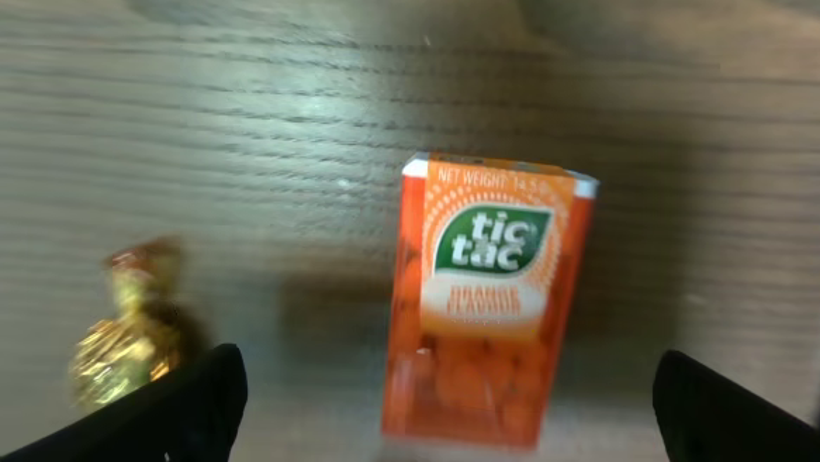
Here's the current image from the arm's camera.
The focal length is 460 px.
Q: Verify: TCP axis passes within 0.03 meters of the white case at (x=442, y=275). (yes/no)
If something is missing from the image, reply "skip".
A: skip
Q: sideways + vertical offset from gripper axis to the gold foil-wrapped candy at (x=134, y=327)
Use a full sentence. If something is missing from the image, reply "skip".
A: The in-plane displacement between the gripper axis and the gold foil-wrapped candy at (x=134, y=327) amounts to 0.069 meters to the left and 0.006 meters up.
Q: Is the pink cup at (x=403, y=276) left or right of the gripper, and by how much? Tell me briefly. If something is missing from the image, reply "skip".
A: skip
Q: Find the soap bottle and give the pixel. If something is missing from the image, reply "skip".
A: skip
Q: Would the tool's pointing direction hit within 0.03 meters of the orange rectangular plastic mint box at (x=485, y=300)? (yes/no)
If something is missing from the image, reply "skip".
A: yes
